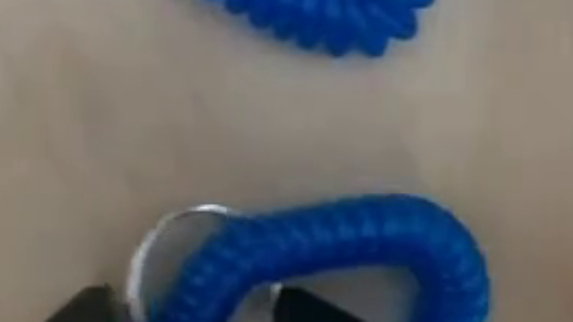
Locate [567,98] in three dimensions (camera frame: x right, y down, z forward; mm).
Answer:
(38, -8, 110)

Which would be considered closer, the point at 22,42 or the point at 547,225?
the point at 22,42

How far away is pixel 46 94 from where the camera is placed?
91 millimetres

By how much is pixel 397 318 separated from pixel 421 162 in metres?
0.02

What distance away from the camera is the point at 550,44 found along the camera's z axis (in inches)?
4.25

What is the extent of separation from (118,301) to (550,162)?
0.07 metres

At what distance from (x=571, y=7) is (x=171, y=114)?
0.06 m

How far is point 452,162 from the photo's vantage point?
0.351 ft

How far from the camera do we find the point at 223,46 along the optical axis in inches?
3.79

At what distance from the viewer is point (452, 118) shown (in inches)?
4.17

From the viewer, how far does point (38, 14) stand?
90 millimetres

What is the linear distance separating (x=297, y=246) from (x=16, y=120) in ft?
0.14

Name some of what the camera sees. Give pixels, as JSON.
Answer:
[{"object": "metal ring", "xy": [138, 283]}]

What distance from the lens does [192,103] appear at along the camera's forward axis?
0.316 feet

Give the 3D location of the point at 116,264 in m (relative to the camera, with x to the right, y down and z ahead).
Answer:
(-0.024, 0.014, 0.097)

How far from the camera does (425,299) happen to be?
0.10m
